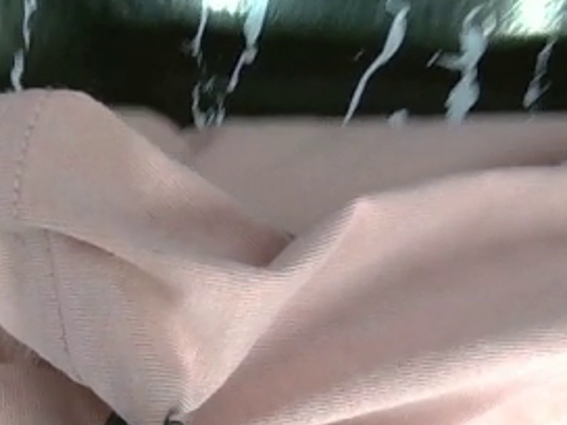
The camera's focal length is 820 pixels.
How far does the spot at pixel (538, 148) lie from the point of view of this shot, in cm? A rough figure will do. Maybe 27 centimeters.
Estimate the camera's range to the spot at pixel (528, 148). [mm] It's 267 millimeters away.
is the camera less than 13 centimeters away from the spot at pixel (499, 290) no
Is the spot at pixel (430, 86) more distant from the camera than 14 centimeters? yes
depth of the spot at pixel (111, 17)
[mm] About 232 millimeters from the camera.
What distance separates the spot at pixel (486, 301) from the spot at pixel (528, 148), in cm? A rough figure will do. Approximately 10 centimeters.
